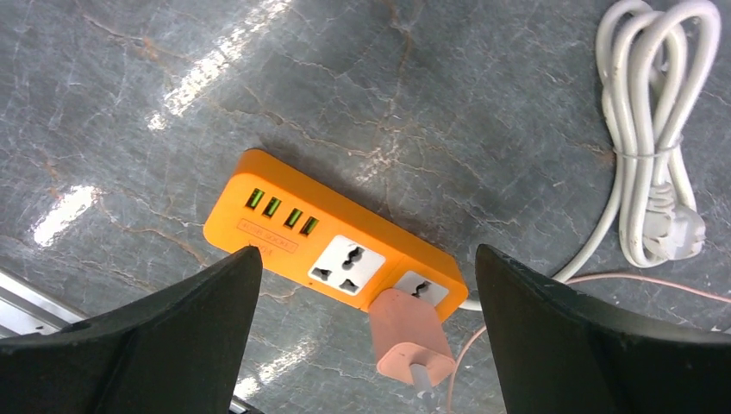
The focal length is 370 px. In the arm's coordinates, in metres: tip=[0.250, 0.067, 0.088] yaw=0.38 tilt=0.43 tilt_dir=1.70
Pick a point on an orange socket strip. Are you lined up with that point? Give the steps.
Orange socket strip: at (326, 241)
Where the gripper would land: (352, 178)
Offset right in the picture ≈ -0.016 m
Offset up in the picture ≈ -0.025 m
Picture right, in the arm's axes = (cos(yaw), sin(yaw)) = (cos(0.38), sin(0.38)) = (0.929, 0.371)
Picture up, in the arm's axes = (-sin(yaw), cos(yaw)) = (-0.371, 0.929)
Move = offset right · picture right + offset up · picture up = -0.016 · (0.929, 0.371) + (-0.025) · (-0.371, 0.929) = (-0.006, -0.029) m
Goal = tip + move = (0.250, 0.067) + (-0.006, -0.029) = (0.244, 0.038) m
Distance to move = √((-0.006)² + (-0.029)²) = 0.030 m
Lined up (within 0.02 m)? 0.030 ≥ 0.02, so no
